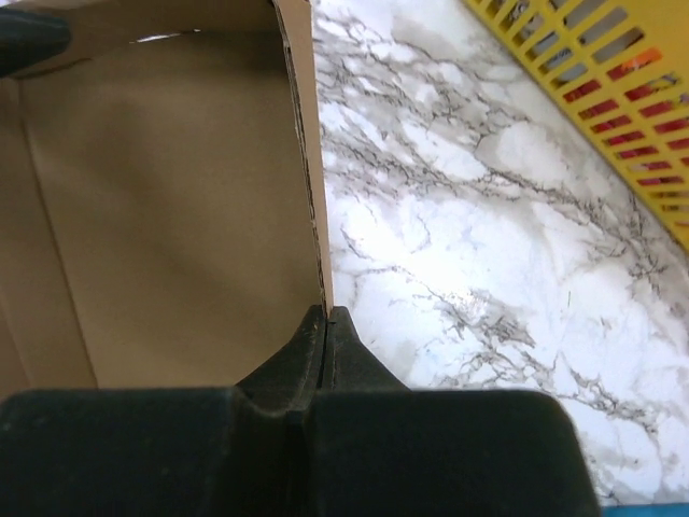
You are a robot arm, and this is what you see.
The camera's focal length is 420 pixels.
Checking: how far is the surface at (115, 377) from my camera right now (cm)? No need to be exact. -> approximately 20 cm
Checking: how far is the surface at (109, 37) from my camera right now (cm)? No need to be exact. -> approximately 15 cm
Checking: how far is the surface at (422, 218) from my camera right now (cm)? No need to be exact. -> approximately 33 cm
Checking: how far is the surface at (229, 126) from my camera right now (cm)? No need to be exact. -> approximately 16 cm
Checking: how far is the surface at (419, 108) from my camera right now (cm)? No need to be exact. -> approximately 32 cm
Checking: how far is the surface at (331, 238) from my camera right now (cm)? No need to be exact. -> approximately 32 cm
